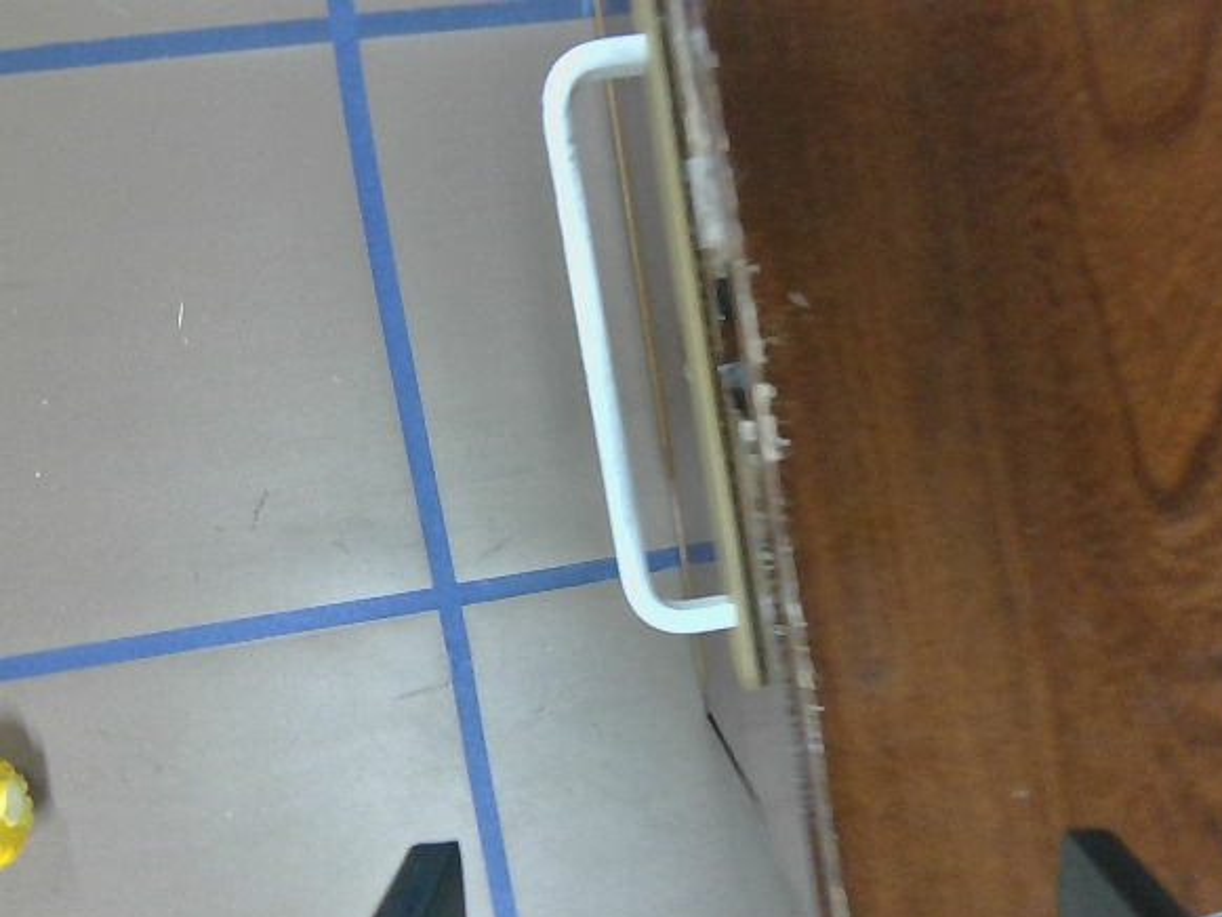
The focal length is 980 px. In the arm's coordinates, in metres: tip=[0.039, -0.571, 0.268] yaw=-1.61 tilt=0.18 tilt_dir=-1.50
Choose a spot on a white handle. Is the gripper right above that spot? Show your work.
White handle: at (600, 358)
Going straight down, the gripper lands at: (600, 581)
Error right in the image ~ -0.010 m
Error up in the image ~ 0.091 m
Image right, in the arm's axes = (cos(yaw), sin(yaw)) = (cos(-1.61), sin(-1.61)) = (-0.039, -0.999)
Image up, in the arm's axes = (-sin(yaw), cos(yaw)) = (0.999, -0.039)
Move = error right * image right + error up * image up = -0.010 * (-0.039, -0.999) + 0.091 * (0.999, -0.039) = (0.091, 0.006) m
Target = tip + move = (0.039, -0.571) + (0.091, 0.006) = (0.130, -0.565) m
Length of the move = sqrt(0.091**2 + 0.006**2) = 0.091 m
Lined up (within 0.02 m)? 0.091 >= 0.02, so no
